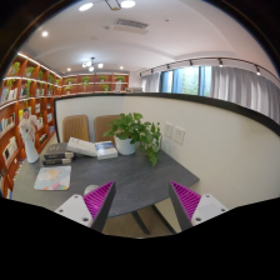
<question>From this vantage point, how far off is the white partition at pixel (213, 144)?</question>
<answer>approximately 44.6 cm</answer>
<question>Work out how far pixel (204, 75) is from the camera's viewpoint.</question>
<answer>approximately 197.0 cm</answer>
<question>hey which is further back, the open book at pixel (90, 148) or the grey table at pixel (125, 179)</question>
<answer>the open book</answer>
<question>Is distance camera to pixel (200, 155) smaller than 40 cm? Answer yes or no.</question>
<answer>no</answer>
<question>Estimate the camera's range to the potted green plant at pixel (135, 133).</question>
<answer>approximately 66.9 cm</answer>
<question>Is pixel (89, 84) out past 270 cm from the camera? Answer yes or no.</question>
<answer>yes</answer>
